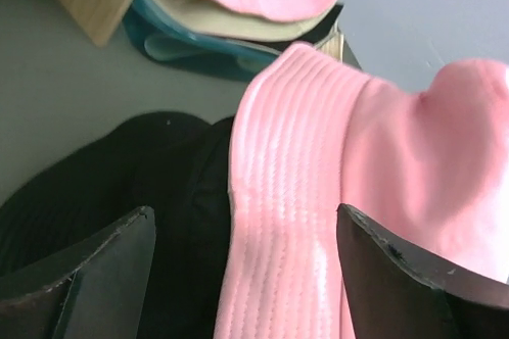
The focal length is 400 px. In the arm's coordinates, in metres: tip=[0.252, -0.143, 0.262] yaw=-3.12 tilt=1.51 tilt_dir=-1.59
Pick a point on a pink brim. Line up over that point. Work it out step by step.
Pink brim: pixel (328, 136)
Going straight down, the gripper lands at: (204, 241)
Offset right in the picture: about 0.052 m
Offset up in the picture: about 0.062 m
Picture right, in the arm's axes = (cos(yaw), sin(yaw)) = (cos(-3.12), sin(-3.12)) = (-1.000, -0.022)
Picture up, in the arm's axes = (-sin(yaw), cos(yaw)) = (0.022, -1.000)
Move = offset right * picture right + offset up * picture up = 0.052 * (-1.000, -0.022) + 0.062 * (0.022, -1.000) = (-0.051, -0.063) m
Target = tip + move = (0.252, -0.143) + (-0.051, -0.063) = (0.201, -0.206) m
Length of the move = sqrt((-0.051)^2 + (-0.063)^2) = 0.081 m
Lined up before moving (within 0.02 m)? 0.081 >= 0.02, so no
